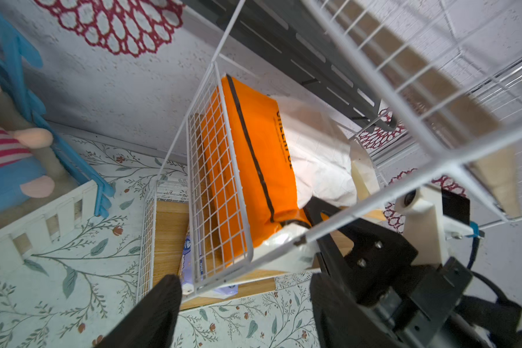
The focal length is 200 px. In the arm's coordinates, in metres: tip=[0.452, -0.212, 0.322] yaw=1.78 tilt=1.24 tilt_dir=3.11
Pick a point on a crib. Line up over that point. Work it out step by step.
Crib: pixel (28, 236)
Where the gripper would land: (131, 326)
Error right in the picture ≈ -0.153 m
Error up in the picture ≈ 0.075 m
Picture right, in the arm's axes = (cos(yaw), sin(yaw)) = (cos(1.78), sin(1.78)) = (-0.208, 0.978)
Picture up, in the arm's axes = (-sin(yaw), cos(yaw)) = (-0.978, -0.208)
Move = error right * picture right + error up * picture up = -0.153 * (-0.208, 0.978) + 0.075 * (-0.978, -0.208) = (-0.042, -0.165) m
New position = tip + move = (0.452, -0.212) + (-0.042, -0.165) = (0.410, -0.377) m
Distance to move = sqrt((-0.042)^2 + (-0.165)^2) = 0.170 m
Lined up before moving (within 0.02 m)? 0.170 >= 0.02, so no
